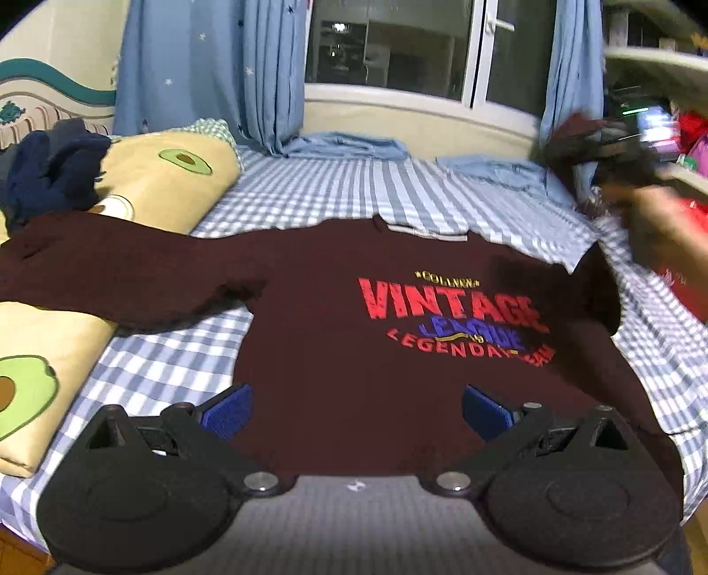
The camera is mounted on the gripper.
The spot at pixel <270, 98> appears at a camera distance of 1033 millimetres.
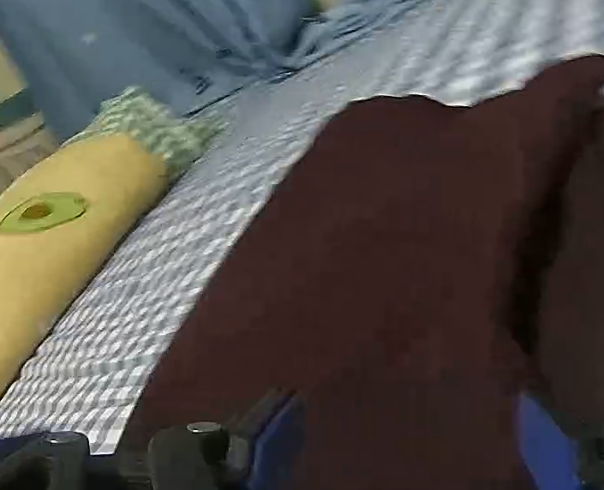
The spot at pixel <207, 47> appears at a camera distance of 1518 millimetres.
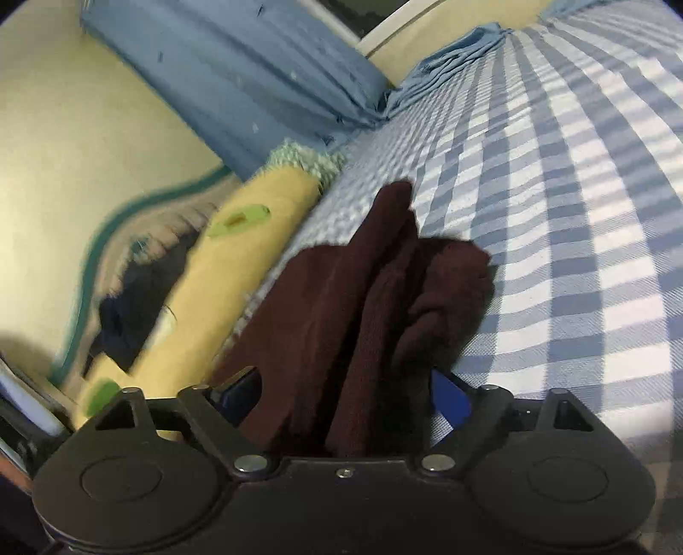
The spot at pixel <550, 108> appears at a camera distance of 253 millimetres.
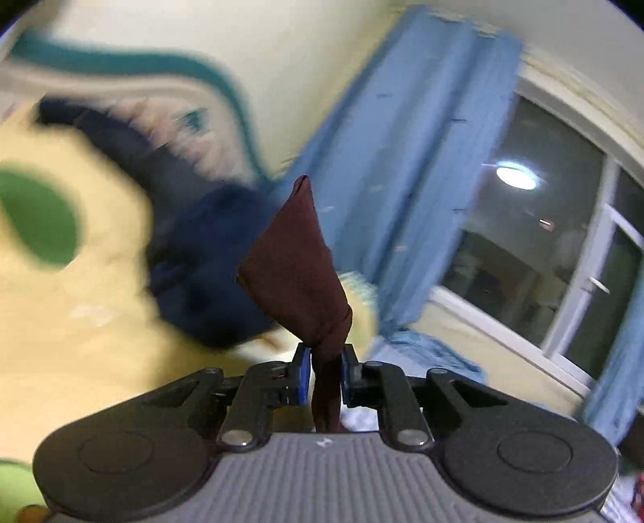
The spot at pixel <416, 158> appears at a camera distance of 1239 millimetres.
